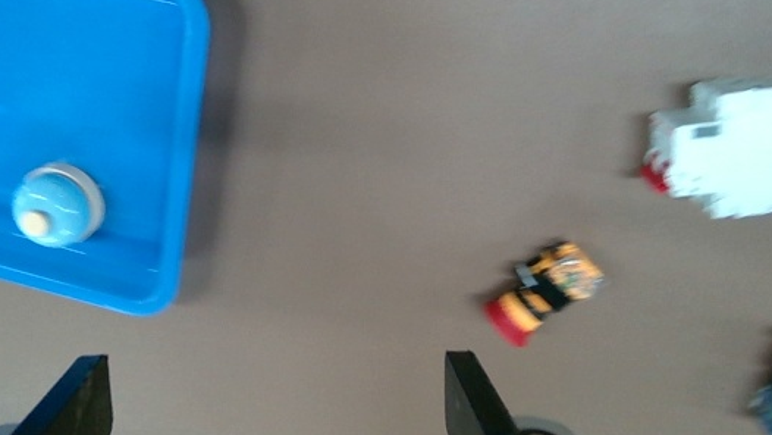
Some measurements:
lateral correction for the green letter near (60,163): Green letter not found
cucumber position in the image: Not found
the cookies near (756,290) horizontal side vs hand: No cookies in this image
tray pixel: (188,97)
